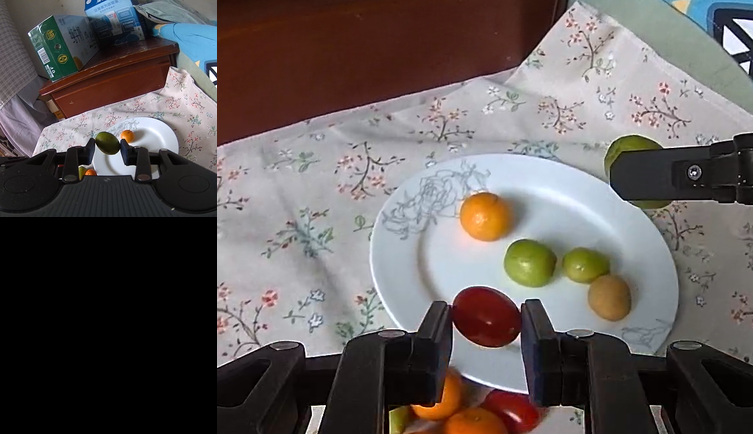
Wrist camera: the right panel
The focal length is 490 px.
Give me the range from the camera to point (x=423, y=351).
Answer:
Point (x=423, y=351) lies at roughly 0.113 meters from the camera.
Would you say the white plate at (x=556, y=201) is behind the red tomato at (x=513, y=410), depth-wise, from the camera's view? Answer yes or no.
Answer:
yes
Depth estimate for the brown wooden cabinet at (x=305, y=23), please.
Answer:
Seen from the camera, the brown wooden cabinet at (x=305, y=23) lies at a depth of 0.322 meters.
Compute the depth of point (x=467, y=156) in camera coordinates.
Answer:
Relative to the camera, point (x=467, y=156) sits at a depth of 0.376 meters.
